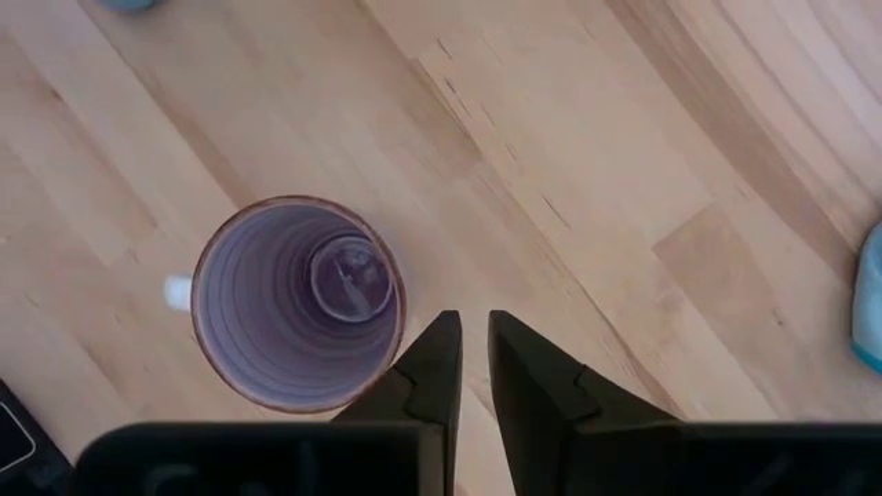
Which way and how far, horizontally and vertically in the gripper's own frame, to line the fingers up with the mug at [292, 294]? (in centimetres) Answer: Left 9 centimetres, down 5 centimetres.
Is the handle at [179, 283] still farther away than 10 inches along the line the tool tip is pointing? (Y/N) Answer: N.
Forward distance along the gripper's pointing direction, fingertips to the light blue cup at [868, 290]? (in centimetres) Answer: About 14 centimetres.
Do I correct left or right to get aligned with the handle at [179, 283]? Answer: Left.
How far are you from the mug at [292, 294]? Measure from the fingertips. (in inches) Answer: About 7 inches.
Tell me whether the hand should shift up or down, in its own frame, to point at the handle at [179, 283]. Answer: Down.
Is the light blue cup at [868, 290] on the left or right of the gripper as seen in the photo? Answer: Right.
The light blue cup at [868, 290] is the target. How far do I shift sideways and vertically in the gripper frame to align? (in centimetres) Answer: Right 24 centimetres, down 6 centimetres.
